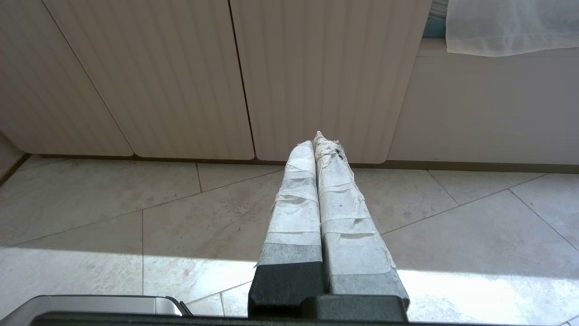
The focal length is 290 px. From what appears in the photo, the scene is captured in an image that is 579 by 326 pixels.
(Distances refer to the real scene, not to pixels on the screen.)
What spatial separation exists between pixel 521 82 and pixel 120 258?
1125 millimetres

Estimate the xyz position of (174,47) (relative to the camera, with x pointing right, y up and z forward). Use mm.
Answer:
(-277, 272, 681)

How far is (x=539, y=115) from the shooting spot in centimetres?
76.2

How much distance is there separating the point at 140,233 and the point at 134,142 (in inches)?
11.66

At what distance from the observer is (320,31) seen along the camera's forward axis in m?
0.63

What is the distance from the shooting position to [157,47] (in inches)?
26.93

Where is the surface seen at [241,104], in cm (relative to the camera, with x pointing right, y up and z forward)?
(-13.6, 15.9, 79.0)

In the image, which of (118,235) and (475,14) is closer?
(475,14)

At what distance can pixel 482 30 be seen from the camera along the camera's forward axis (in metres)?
0.64

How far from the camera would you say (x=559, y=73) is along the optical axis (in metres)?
0.67

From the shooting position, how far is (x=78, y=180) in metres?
0.97

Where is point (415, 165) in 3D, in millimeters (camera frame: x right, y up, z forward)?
(403, -8, 939)

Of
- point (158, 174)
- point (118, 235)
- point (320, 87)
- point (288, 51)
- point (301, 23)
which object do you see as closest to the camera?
point (301, 23)

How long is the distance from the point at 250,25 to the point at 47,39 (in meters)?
0.50

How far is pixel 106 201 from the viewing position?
91.1cm

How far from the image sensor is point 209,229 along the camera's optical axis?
832 millimetres

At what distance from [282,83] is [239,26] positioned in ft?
0.55

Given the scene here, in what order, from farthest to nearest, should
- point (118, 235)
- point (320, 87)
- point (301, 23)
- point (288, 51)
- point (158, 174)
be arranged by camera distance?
point (158, 174) > point (118, 235) > point (320, 87) > point (288, 51) > point (301, 23)

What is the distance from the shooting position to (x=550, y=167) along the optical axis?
0.90m

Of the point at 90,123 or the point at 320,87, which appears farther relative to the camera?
the point at 90,123

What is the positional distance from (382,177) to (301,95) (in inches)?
15.14

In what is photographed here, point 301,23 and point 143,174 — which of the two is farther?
point 143,174

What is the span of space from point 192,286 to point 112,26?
0.64 meters
